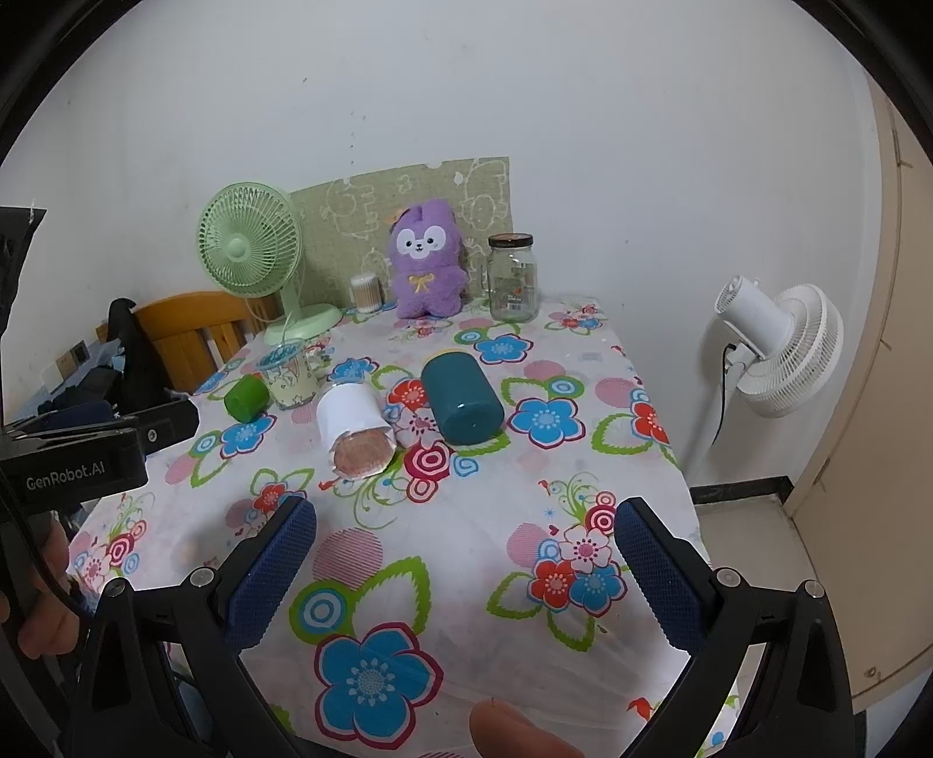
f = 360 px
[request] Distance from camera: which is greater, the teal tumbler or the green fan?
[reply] The green fan.
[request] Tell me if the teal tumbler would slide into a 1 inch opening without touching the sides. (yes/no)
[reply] No.
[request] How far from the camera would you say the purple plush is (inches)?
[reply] It's about 24 inches away.
